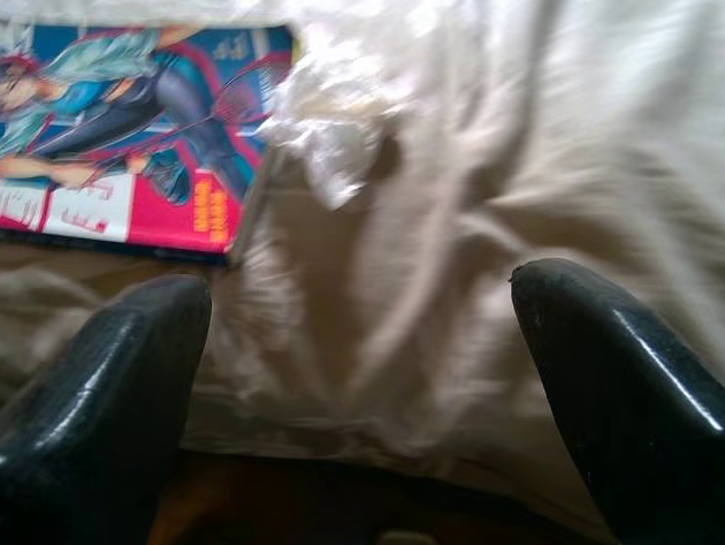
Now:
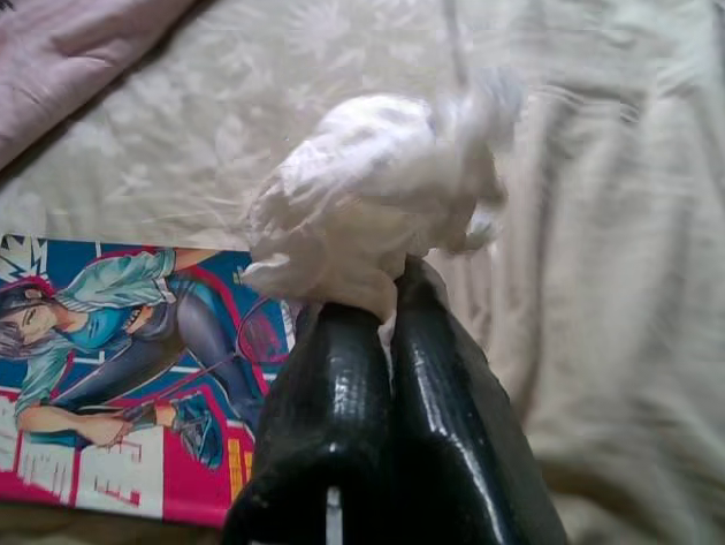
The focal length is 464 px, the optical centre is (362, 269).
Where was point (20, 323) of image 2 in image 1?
[0, 93]
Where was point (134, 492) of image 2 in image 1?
[100, 223]
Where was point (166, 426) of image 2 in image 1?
[136, 174]
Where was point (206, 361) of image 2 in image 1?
[180, 122]
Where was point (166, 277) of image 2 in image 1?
[147, 54]
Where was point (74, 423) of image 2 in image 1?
[47, 171]
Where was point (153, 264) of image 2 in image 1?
[135, 44]
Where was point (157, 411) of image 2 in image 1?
[128, 162]
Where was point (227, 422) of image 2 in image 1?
[196, 170]
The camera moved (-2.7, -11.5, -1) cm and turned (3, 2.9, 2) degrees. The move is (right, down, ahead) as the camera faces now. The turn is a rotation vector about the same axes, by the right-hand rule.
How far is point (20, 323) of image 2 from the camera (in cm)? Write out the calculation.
Same point in image 1: (0, 93)
Lens distortion: small
With the camera's turn undone = (0, 93) rotated by (-3, -2.9, -2) degrees = (-38, 127)
Shift in y = 127 − 323 = -196 px
Pixels from centre = 127 − 269 = -142 px
Depth = (focal length × move down − pixels from centre × move ahead) / shift = (464 × (-11.5) − (-142) × (-1)) / (-196) = (-5336 − 142) / (-196) = -5478 / (-196) = 27.9 cm
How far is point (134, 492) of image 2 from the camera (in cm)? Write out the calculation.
Same point in image 1: (100, 223)
Lens distortion: small
With the camera's turn undone = (100, 223) rotated by (-3, -2.9, -2) degrees = (68, 256)
Shift in y = 256 − 492 = -236 px
Pixels from centre = 256 − 269 = -13 px
Depth = (focal length × move down − pixels from centre × move ahead) / shift = (464 × (-11.5) − (-13) × (-1)) / (-236) = (-5336 − 13) / (-236) = -5349 / (-236) = 22.7 cm
